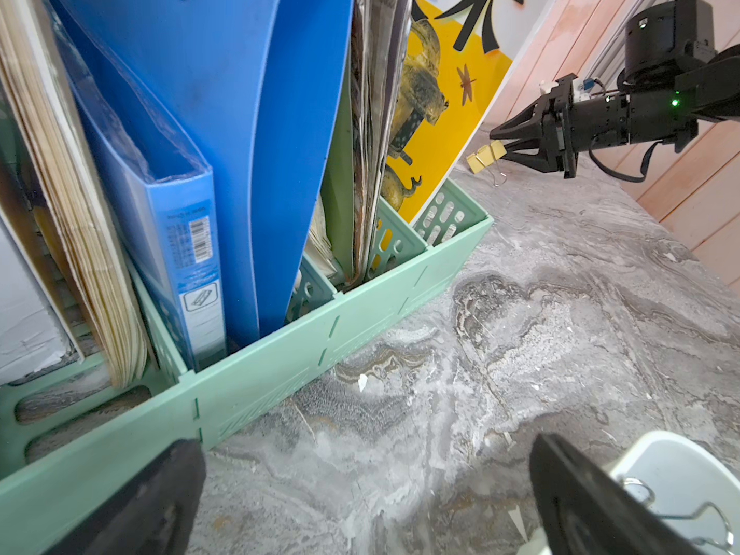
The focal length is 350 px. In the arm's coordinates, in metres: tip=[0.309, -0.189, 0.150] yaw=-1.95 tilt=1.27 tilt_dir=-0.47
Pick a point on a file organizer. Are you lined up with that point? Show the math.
File organizer: pixel (28, 504)
Where the gripper would land if lowered straight down: (296, 535)
Gap right in the picture ≈ -0.100 m
Gap up in the picture ≈ -0.005 m, ignoring height (the point only appears above the landing spot because of the viewpoint)
Picture right, in the arm's axes = (cos(yaw), sin(yaw)) = (cos(-1.95), sin(-1.95)) = (-0.370, -0.929)
Picture up, in the arm's axes = (-sin(yaw), cos(yaw)) = (0.929, -0.370)
Move = gap right × picture right + gap up × picture up = -0.100 × (-0.370, -0.929) + (-0.005) × (0.929, -0.370) = (0.032, 0.095) m
Target = tip + move = (0.309, -0.189) + (0.032, 0.095) = (0.341, -0.094) m
Distance to move = √(0.032² + 0.095²) = 0.100 m
Lined up (within 0.02 m)? 0.100 ≥ 0.02, so no
